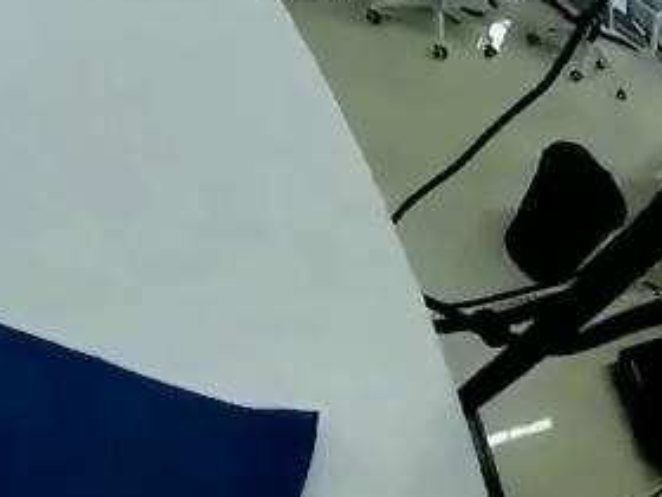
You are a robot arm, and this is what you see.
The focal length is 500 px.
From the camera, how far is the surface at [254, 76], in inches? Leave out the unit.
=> 10
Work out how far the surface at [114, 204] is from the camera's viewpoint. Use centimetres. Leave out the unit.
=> 17
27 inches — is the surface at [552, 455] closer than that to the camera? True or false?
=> False.
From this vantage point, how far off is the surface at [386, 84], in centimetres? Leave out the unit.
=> 169
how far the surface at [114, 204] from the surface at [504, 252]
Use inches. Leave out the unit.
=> 50
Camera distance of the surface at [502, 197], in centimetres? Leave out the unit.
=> 146
